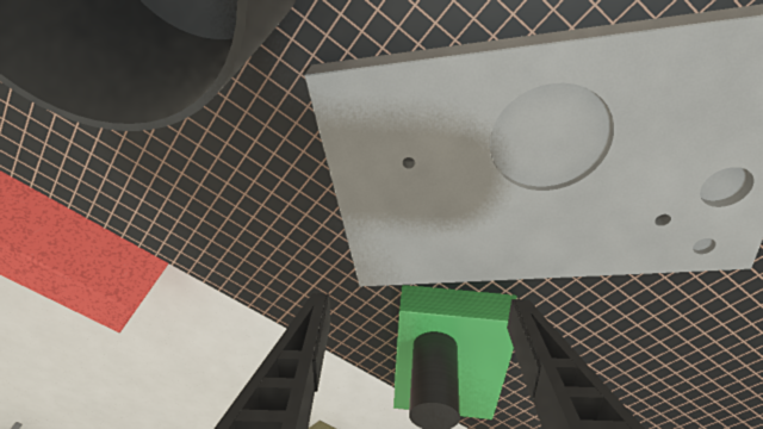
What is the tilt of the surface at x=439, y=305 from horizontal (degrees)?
90

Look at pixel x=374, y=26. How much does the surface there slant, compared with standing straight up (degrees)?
90

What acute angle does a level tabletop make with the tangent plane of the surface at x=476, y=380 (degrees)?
0

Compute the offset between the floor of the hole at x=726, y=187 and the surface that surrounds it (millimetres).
5

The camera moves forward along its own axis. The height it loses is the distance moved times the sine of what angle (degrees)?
54

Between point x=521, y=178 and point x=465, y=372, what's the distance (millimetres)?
128

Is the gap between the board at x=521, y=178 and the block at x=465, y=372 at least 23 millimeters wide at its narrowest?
no

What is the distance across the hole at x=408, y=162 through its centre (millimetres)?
6

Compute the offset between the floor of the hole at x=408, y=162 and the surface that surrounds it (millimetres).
6

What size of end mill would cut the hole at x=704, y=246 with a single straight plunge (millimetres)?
9

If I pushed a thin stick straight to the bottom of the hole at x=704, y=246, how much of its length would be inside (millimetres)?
3

